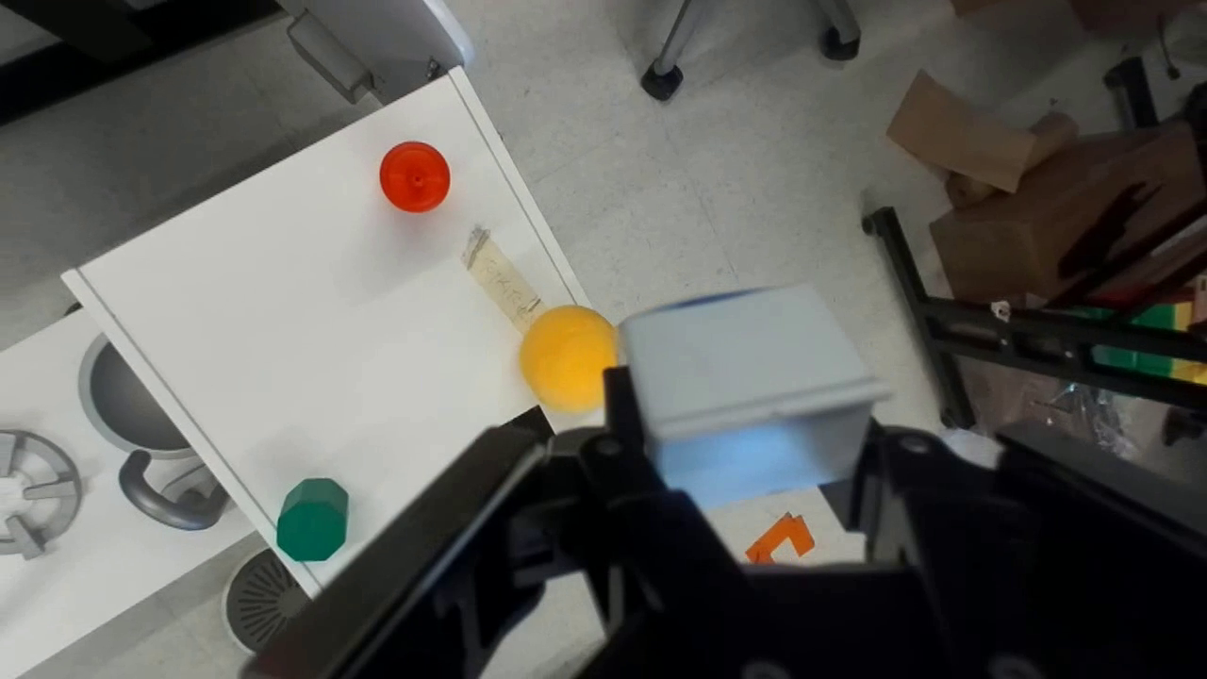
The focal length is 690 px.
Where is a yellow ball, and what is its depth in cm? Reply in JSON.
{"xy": [568, 347], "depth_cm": 41.2}
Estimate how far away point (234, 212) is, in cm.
40.5
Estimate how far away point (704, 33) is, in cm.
131.8
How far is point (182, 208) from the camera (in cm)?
113.4
